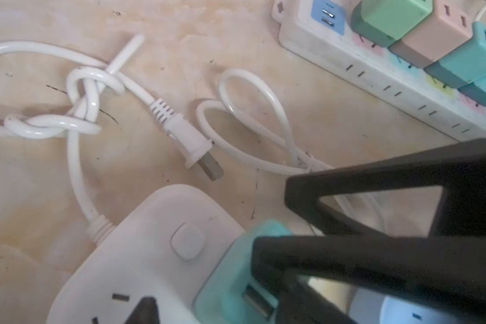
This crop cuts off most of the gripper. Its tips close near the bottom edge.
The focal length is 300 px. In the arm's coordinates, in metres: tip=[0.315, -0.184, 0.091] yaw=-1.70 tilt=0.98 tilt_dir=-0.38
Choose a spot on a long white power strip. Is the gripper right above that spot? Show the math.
Long white power strip: at (318, 4)
Going straight down, the gripper lands at: (175, 309)
Gap right in the picture ≈ 0.110 m
Gap up in the picture ≈ 0.219 m
Picture right, in the arm's axes = (cos(yaw), sin(yaw)) = (cos(-1.70), sin(-1.70)) = (-0.129, -0.992)
Picture up, in the arm's axes = (-sin(yaw), cos(yaw)) = (0.992, -0.129)
Move = gap right · picture right + gap up · picture up = 0.110 · (-0.129, -0.992) + 0.219 · (0.992, -0.129) = (0.203, -0.137) m
Goal = tip + move = (0.315, -0.184) + (0.203, -0.137) = (0.518, -0.321) m
Distance to move = √(0.203² + (-0.137)²) = 0.245 m
Lined up (within 0.02 m)? 0.245 ≥ 0.02, so no
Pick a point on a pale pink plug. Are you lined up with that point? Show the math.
Pale pink plug: at (445, 30)
Going straight down, the gripper lands at: (175, 309)
Gap right in the picture ≈ 0.197 m
Gap up in the picture ≈ 0.185 m
Picture right, in the arm's axes = (cos(yaw), sin(yaw)) = (cos(-1.70), sin(-1.70)) = (-0.129, -0.992)
Picture up, in the arm's axes = (-sin(yaw), cos(yaw)) = (0.992, -0.129)
Move = gap right · picture right + gap up · picture up = 0.197 · (-0.129, -0.992) + 0.185 · (0.992, -0.129) = (0.158, -0.219) m
Goal = tip + move = (0.315, -0.184) + (0.158, -0.219) = (0.473, -0.403) m
Distance to move = √(0.158² + (-0.219)²) = 0.270 m
Lined up (within 0.02 m)? 0.270 ≥ 0.02, so no
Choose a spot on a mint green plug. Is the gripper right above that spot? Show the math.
Mint green plug: at (397, 2)
Going straight down, the gripper lands at: (175, 309)
Gap right in the picture ≈ 0.150 m
Gap up in the picture ≈ 0.196 m
Picture right, in the arm's axes = (cos(yaw), sin(yaw)) = (cos(-1.70), sin(-1.70)) = (-0.129, -0.992)
Picture up, in the arm's axes = (-sin(yaw), cos(yaw)) = (0.992, -0.129)
Move = gap right · picture right + gap up · picture up = 0.150 · (-0.129, -0.992) + 0.196 · (0.992, -0.129) = (0.175, -0.174) m
Goal = tip + move = (0.315, -0.184) + (0.175, -0.174) = (0.490, -0.358) m
Distance to move = √(0.175² + (-0.174)²) = 0.247 m
Lined up (within 0.02 m)? 0.247 ≥ 0.02, so no
